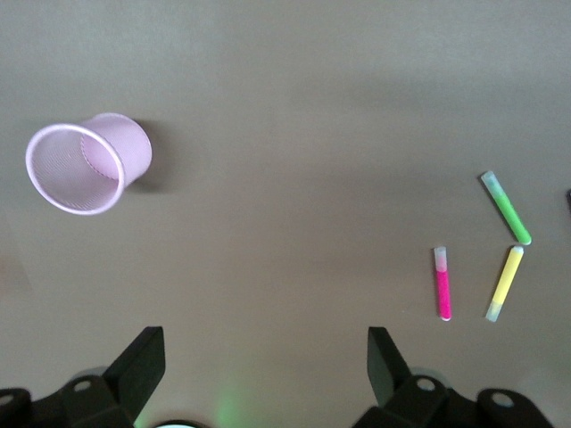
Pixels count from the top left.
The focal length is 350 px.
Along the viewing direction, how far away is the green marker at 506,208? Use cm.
46.1
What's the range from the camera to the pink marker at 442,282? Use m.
0.510
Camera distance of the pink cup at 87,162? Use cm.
41.4
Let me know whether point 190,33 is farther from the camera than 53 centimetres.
No
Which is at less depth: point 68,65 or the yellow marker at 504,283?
point 68,65
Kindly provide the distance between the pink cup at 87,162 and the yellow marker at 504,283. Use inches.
23.6
